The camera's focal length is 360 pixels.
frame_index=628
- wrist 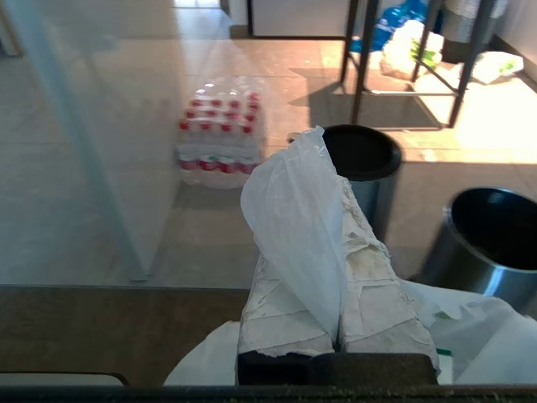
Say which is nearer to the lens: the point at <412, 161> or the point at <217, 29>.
point at <412, 161>
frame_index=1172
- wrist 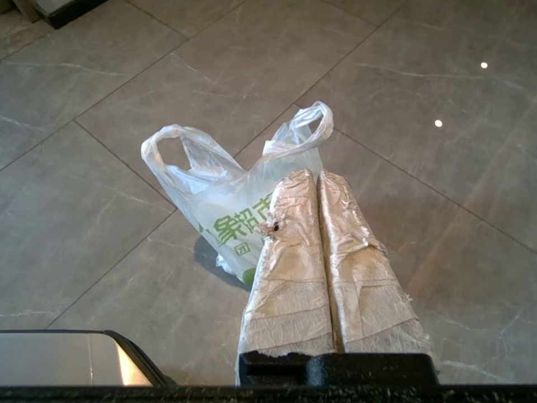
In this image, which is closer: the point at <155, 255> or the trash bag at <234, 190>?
trash bag at <234, 190>
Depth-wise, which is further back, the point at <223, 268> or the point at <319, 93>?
point at <319, 93>
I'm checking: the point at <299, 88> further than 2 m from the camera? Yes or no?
no
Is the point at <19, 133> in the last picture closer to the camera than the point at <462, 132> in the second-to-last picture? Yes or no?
yes
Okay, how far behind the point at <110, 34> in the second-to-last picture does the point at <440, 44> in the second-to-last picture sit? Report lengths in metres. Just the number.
1.16
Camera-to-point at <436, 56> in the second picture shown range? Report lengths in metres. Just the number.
1.04
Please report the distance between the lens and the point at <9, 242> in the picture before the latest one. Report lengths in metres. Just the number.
1.00
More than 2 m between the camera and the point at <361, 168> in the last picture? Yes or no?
no
